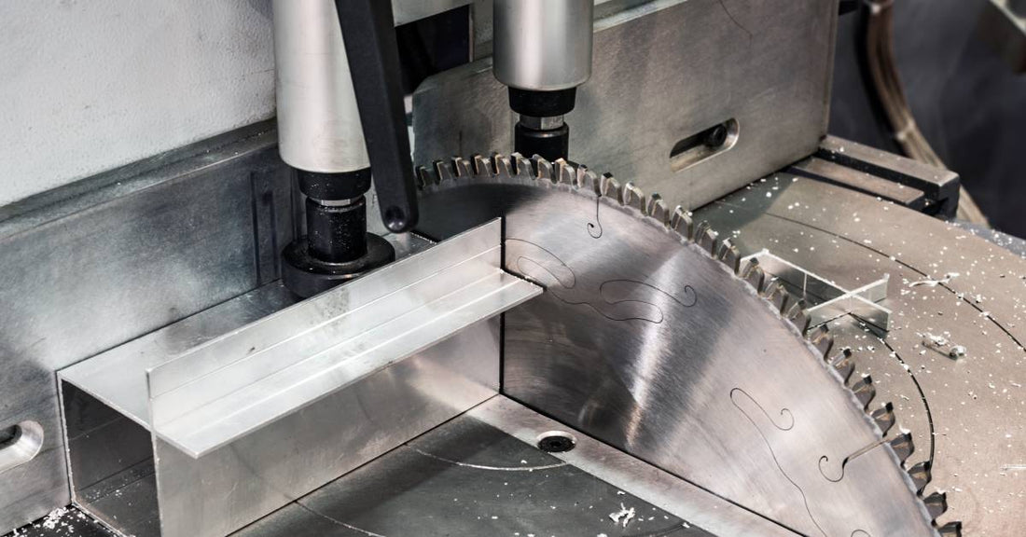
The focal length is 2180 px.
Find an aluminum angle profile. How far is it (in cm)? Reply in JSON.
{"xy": [328, 342], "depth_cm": 115.8}
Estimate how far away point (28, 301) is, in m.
1.102
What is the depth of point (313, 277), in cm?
118.3
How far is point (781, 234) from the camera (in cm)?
149.1
